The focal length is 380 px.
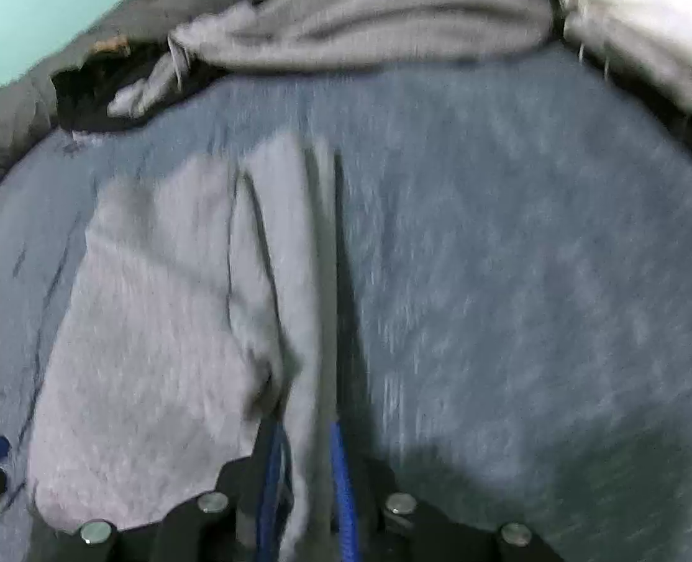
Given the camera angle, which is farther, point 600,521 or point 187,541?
point 600,521

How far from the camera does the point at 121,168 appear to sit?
0.464m

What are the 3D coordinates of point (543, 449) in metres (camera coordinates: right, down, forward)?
(0.097, 0.076, 0.152)

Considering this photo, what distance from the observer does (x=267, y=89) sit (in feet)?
1.422

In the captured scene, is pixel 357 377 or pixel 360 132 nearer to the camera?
pixel 357 377

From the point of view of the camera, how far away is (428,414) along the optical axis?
0.186m

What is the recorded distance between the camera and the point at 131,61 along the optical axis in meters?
0.598

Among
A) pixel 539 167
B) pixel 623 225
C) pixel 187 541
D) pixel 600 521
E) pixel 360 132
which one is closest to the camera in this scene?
pixel 187 541

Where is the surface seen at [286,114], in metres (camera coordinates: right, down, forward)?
(-0.059, -0.182, 0.383)

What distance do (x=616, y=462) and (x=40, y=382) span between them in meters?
0.478

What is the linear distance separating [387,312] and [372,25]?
1.045 ft

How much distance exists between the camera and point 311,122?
1.176 feet

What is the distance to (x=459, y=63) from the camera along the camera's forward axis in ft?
1.111

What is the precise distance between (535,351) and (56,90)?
39.80 inches

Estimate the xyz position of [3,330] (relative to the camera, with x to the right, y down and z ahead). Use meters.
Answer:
(-0.480, 0.051, 0.374)

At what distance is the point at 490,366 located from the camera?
0.187 metres

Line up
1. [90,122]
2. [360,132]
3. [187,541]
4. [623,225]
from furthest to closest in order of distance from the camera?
[90,122] > [360,132] > [623,225] > [187,541]

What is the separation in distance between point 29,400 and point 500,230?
0.463 meters

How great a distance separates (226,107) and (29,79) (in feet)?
2.719

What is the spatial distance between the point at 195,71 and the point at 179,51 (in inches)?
1.92

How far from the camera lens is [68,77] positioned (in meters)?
0.594

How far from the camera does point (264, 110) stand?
1.329 feet

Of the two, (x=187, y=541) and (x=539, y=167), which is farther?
(x=539, y=167)
